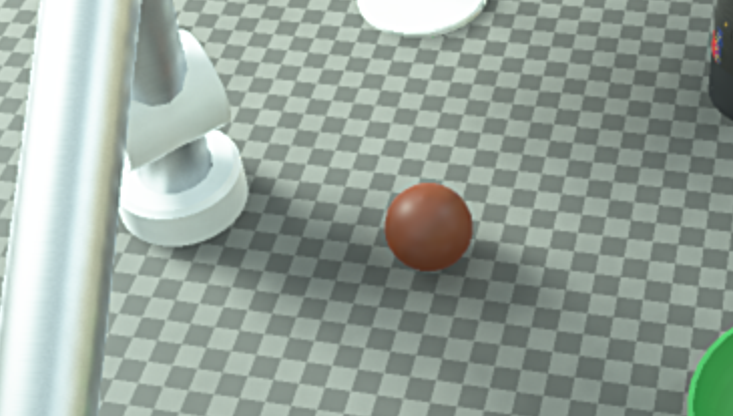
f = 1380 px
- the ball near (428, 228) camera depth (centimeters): 85.4
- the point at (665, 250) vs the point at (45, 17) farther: point at (665, 250)
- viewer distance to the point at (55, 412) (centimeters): 65.1
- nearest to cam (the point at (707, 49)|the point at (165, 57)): point at (165, 57)
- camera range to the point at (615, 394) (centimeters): 81.3
